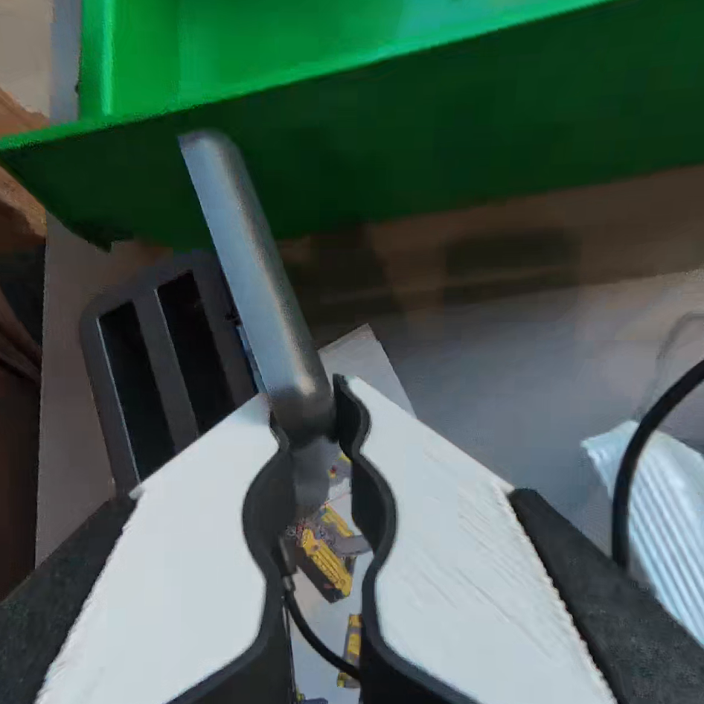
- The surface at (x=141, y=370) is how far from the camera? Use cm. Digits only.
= 17.9
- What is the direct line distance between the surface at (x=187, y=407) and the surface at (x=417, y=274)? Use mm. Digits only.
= 122
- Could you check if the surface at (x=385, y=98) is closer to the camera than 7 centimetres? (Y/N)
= N
